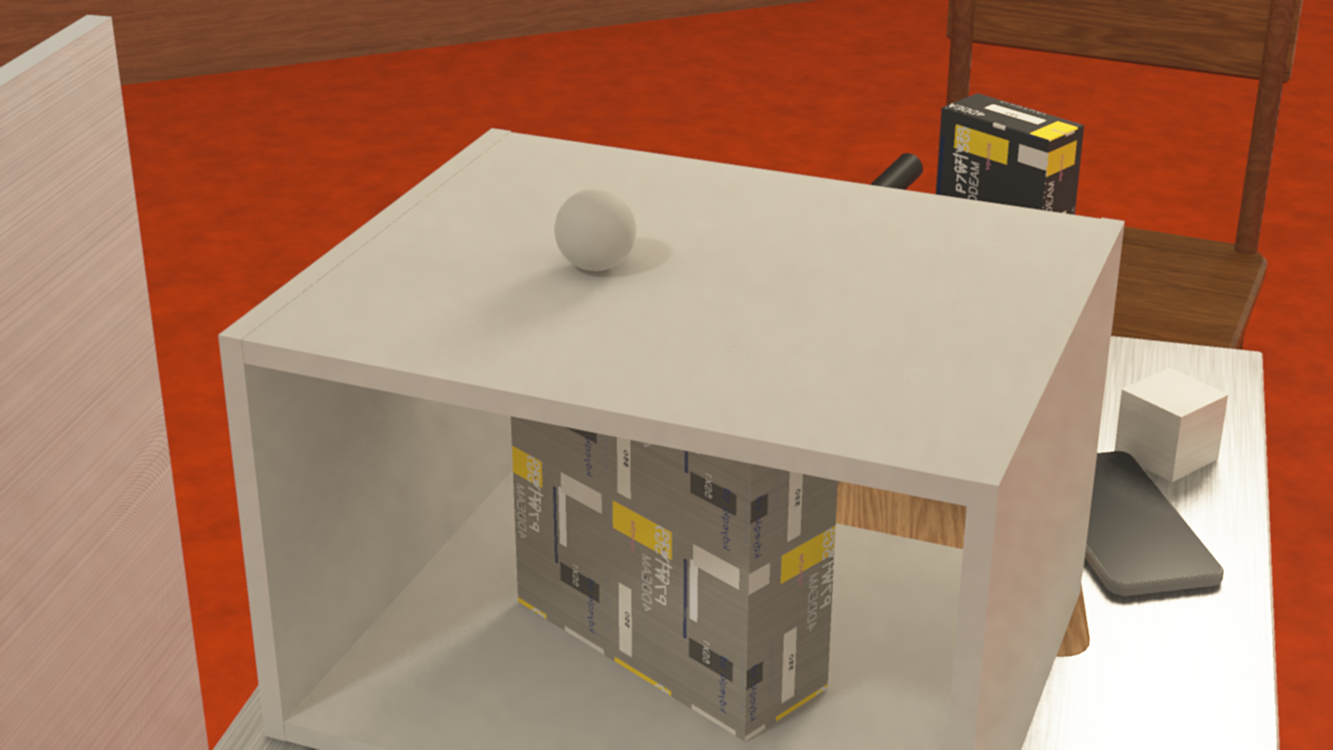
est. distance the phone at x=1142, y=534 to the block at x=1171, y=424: 9.0 centimeters
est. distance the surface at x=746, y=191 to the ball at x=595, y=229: 14.0 centimeters
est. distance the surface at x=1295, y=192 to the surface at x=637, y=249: 311.3 centimeters
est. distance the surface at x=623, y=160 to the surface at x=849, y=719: 32.7 centimeters
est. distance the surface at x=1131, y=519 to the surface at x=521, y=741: 40.8 centimeters
